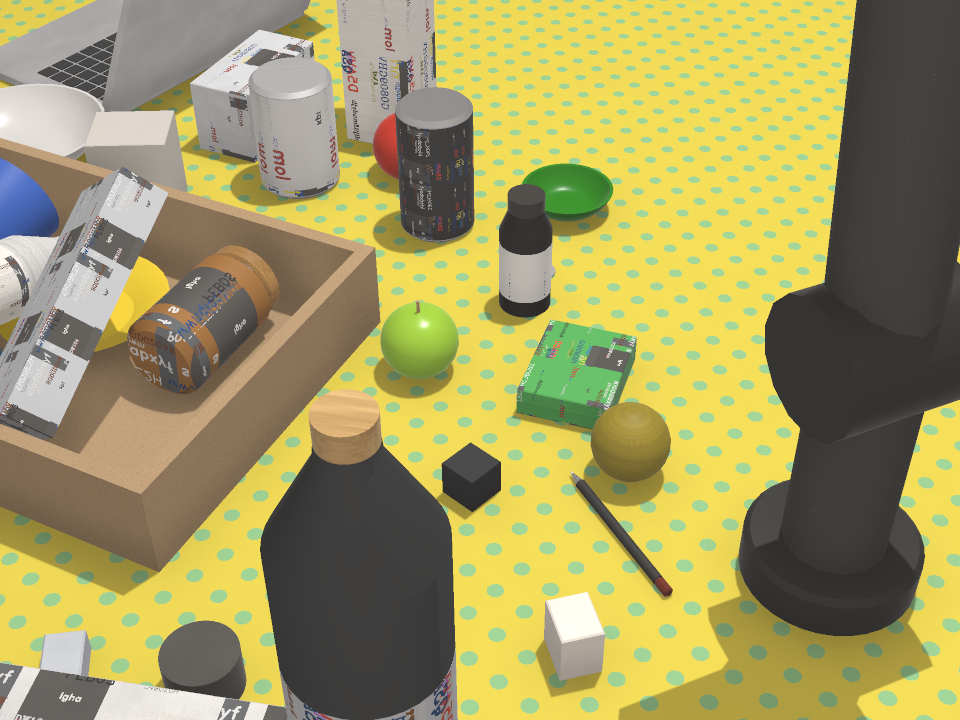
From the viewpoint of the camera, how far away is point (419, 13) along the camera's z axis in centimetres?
126.0

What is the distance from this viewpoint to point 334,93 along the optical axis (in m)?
1.411

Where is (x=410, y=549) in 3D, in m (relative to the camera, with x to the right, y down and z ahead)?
(-0.030, 0.083, 0.596)

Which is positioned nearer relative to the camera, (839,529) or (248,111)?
(839,529)

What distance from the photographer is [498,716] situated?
826 millimetres

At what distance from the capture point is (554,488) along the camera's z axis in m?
0.973

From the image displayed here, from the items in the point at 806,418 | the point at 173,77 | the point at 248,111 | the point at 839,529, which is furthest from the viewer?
the point at 173,77

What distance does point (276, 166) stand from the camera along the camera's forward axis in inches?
48.72

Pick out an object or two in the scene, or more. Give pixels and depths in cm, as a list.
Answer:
- bowl (571, 190): 125.9 cm
- cylinder (203, 660): 82.1 cm

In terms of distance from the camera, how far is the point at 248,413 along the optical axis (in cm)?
96.4

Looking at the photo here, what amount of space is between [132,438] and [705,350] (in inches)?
17.72

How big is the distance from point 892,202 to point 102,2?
43.93 inches

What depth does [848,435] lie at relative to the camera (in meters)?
0.756

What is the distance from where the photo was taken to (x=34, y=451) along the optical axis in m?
0.898

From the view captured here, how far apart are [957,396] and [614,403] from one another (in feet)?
0.987

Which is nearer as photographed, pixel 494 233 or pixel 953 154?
pixel 953 154

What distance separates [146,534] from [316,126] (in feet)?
1.517

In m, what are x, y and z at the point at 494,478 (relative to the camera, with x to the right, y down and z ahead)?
(0.010, 0.083, 0.957)
